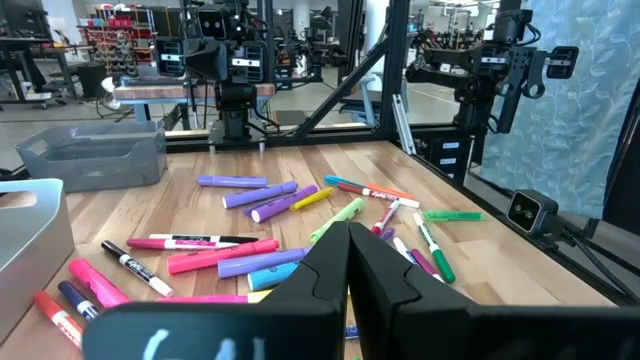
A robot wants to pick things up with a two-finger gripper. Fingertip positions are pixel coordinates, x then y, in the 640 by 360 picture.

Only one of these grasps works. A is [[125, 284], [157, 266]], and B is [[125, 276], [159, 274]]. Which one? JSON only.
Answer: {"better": "A", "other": "slips"}

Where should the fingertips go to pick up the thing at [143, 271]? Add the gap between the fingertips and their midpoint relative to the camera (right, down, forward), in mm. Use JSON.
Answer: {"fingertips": [[118, 277], [148, 262]], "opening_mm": 33, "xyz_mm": [-205, 94, 349]}

